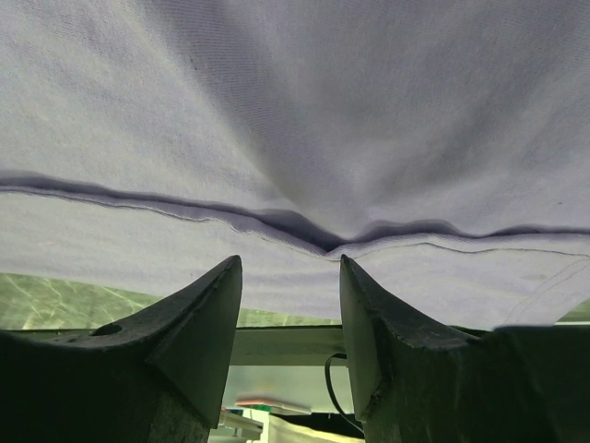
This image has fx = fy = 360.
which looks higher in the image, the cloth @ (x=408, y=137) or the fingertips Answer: In the image, the cloth @ (x=408, y=137) appears higher than the fingertips.
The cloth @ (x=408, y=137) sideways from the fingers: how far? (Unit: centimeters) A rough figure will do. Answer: From here, 4 cm right.
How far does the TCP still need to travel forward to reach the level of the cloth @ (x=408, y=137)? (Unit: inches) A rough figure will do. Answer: About 1 in.
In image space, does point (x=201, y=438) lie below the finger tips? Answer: Yes.
